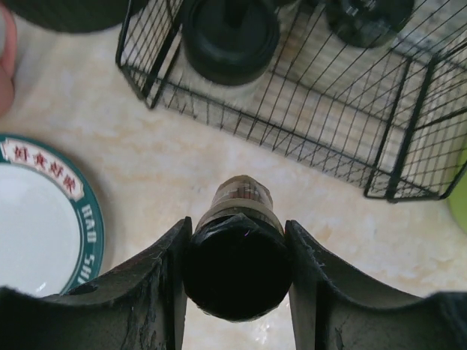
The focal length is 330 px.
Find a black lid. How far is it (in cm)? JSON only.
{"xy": [229, 26], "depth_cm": 19.4}
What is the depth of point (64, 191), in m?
0.307
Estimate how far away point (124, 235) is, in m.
0.319
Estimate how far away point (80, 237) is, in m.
0.307
